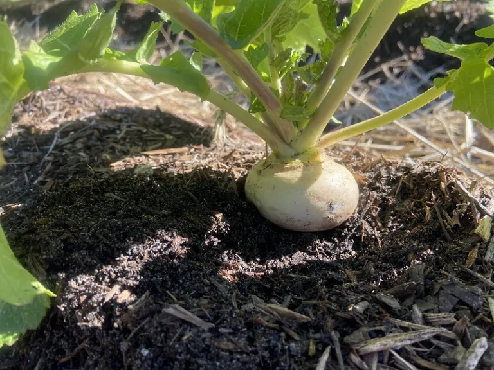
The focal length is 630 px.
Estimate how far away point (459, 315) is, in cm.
25.0
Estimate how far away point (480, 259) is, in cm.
27.7
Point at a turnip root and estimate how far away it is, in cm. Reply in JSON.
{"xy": [303, 193], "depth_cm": 30.0}
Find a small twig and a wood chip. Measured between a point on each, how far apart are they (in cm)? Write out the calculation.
Small twig: pixel (187, 317), depth ≈ 24.1 cm
Wood chip: pixel (395, 340), depth ≈ 23.7 cm
Gap in the image plane ≈ 8.0 cm
Depth gap = 24.1 - 23.7 = 0.4 cm
Straight-line distance = √(gap in the image plane² + depth gap²) = √(8.0² + 0.4²) = 8.0 cm
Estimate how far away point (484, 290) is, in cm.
26.1
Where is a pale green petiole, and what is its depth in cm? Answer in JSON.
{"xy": [381, 119], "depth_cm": 30.6}
